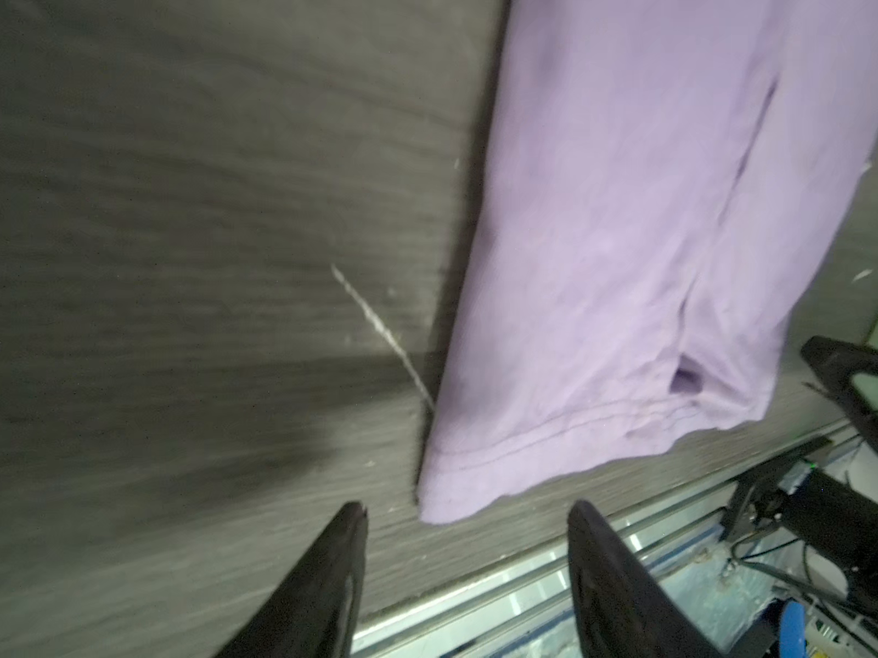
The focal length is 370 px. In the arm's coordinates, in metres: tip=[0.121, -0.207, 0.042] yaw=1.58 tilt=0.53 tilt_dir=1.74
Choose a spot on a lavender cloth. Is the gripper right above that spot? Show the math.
Lavender cloth: at (689, 119)
Spot straight below the gripper: (407, 447)
Offset right in the image: about 0.088 m
Offset up in the image: about 0.092 m
Image right, in the arm's axes = (cos(yaw), sin(yaw)) = (cos(1.58), sin(1.58)) = (-0.009, 1.000)
Image up, in the arm's axes = (-sin(yaw), cos(yaw)) = (-1.000, -0.009)
Move = offset right * image right + offset up * image up = 0.088 * (-0.009, 1.000) + 0.092 * (-1.000, -0.009) = (-0.093, 0.087) m
Target = tip + move = (0.121, -0.207) + (-0.093, 0.087) = (0.028, -0.120) m
Length of the move = sqrt((-0.093)^2 + 0.087^2) = 0.127 m
Lined up (within 0.02 m)? 0.127 >= 0.02, so no
